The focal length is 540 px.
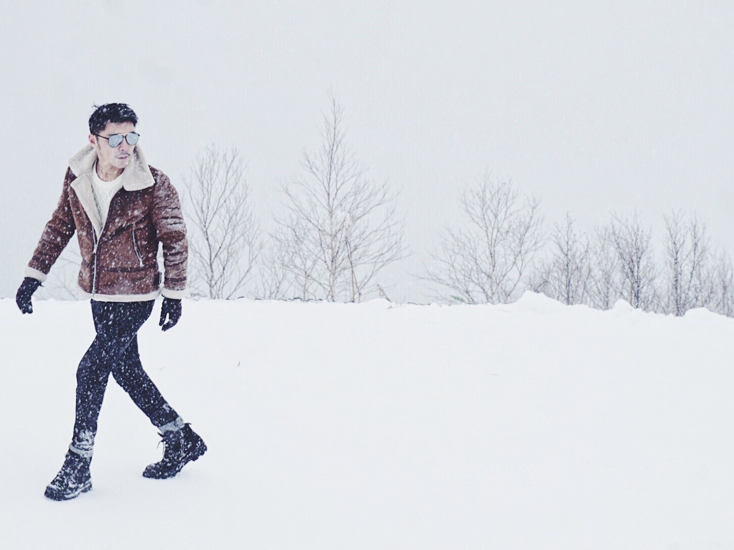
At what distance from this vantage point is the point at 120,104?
8.63ft

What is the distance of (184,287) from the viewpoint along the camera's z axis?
8.61 feet

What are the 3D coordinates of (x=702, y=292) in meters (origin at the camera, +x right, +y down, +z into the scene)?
(20.43, 1.09, 31.98)

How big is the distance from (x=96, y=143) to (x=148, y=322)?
3770mm

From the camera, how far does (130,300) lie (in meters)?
2.49

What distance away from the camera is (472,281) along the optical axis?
27276mm

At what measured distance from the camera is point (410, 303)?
7187 millimetres

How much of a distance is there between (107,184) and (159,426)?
3.83ft

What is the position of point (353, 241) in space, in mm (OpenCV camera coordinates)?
(-470, -1253, 20295)

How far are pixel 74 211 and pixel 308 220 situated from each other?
18087mm

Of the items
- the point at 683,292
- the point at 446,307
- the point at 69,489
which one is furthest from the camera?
the point at 683,292

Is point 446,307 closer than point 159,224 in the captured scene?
No

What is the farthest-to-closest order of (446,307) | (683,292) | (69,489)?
(683,292) → (446,307) → (69,489)

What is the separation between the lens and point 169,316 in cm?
257

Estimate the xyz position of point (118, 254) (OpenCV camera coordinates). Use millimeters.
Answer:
(-1129, -95, 2523)

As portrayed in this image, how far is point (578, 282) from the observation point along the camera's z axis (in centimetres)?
3270

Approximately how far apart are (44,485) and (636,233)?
112 ft

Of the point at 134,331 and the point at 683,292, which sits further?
the point at 683,292

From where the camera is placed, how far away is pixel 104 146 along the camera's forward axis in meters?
2.57

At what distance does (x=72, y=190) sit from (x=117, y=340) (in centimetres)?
75

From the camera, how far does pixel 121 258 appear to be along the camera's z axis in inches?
99.3

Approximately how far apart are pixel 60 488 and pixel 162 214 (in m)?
1.25

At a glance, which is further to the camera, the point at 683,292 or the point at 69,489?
the point at 683,292
